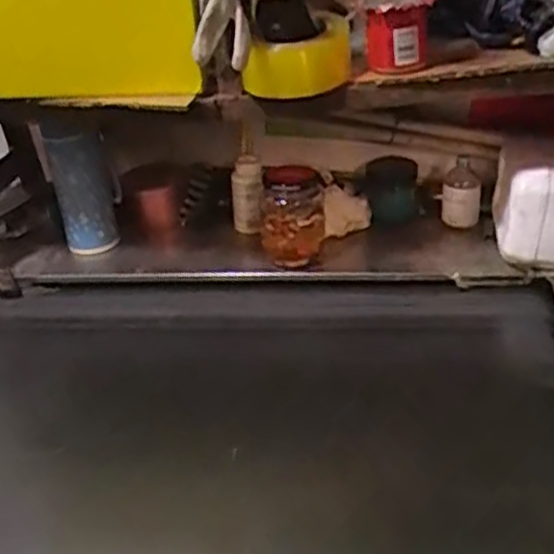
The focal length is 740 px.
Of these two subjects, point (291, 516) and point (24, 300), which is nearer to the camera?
point (291, 516)

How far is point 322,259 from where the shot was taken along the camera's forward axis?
1.00 m

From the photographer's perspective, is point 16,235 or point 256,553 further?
point 16,235

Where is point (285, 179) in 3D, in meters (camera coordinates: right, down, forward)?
(0.011, -0.123, 0.938)

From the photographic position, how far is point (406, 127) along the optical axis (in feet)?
3.48

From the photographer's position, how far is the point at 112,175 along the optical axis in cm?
106.2

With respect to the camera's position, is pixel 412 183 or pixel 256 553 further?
pixel 412 183

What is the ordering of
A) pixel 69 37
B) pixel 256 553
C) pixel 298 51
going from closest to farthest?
1. pixel 256 553
2. pixel 298 51
3. pixel 69 37

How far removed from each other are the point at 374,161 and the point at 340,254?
181 millimetres

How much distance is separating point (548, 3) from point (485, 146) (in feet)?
0.95

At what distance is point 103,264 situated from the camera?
1.08 m

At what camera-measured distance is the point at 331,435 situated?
0.75 m

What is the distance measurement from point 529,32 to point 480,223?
1.120 ft

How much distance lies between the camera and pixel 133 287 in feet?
3.26

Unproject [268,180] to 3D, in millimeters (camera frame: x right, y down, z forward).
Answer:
(-11, -123, 943)

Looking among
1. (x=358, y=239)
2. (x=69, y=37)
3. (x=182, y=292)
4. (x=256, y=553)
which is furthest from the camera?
(x=358, y=239)

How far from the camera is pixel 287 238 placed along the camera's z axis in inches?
38.23

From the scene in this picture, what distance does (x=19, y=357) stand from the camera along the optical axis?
959 mm

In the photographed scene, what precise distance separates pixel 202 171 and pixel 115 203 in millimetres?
141

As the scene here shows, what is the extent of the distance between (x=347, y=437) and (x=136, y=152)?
53.8cm

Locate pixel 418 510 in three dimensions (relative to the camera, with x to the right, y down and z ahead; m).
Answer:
(0.127, 0.209, 0.672)

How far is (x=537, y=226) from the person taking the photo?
890 millimetres

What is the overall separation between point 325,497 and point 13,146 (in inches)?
25.73
